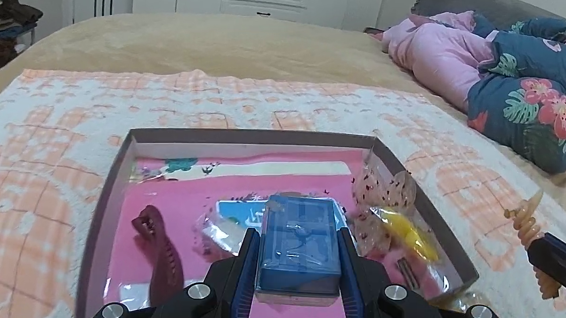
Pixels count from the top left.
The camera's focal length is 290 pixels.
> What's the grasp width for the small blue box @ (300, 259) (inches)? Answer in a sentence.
The small blue box @ (300, 259) is roughly 1.1 inches across.
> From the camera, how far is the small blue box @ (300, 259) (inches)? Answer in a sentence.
The distance between the lens and the small blue box @ (300, 259) is 3.9 inches.
